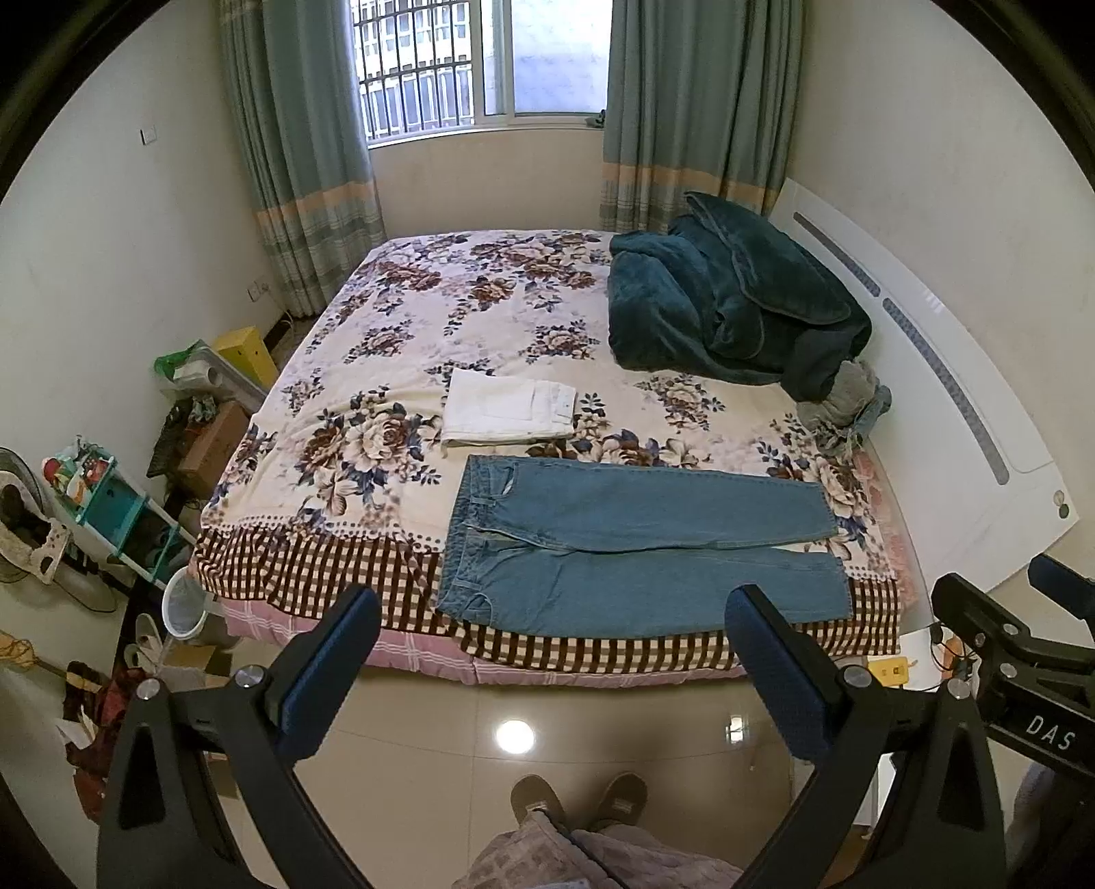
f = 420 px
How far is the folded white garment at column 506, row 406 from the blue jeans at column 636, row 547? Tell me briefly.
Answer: It's about 0.456 m.
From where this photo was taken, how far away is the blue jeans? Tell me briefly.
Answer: I'd estimate 0.778 m.
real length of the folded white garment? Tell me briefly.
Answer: I'd put the folded white garment at 0.316 m.
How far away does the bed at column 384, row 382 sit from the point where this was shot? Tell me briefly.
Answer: 1.085 m, roughly.
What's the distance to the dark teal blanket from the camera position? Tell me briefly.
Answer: I'd estimate 1.017 m.
